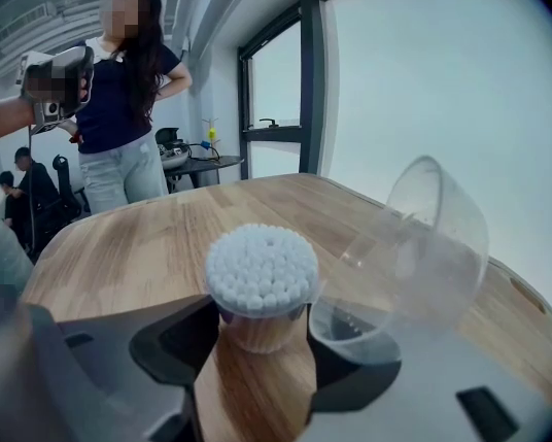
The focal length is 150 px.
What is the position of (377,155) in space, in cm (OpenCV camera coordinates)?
(45.6, -29.3, 60.7)

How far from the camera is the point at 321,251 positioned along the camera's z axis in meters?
0.19

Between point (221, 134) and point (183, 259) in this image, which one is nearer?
point (183, 259)

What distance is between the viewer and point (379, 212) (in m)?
0.29

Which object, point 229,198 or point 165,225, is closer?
point 165,225

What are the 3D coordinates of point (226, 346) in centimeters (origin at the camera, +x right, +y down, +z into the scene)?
(-4.0, 10.5, 10.4)

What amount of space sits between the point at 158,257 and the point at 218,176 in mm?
1527

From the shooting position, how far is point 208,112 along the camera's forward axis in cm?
131.0

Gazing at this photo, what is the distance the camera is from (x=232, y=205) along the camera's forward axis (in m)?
0.29

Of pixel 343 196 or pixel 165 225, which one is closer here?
pixel 165 225

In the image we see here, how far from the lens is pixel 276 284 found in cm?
7.6

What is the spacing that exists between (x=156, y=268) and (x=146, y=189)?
55.4 cm

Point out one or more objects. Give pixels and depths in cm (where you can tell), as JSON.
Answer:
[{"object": "cotton swab container", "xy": [260, 336], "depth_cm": 8.4}, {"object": "clear lid", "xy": [429, 240]}]

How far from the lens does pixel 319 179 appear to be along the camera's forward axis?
48.3cm

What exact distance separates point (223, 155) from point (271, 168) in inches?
20.38

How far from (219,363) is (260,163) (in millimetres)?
1501

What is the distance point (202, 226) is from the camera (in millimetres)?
224

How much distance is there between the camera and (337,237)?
0.701 ft
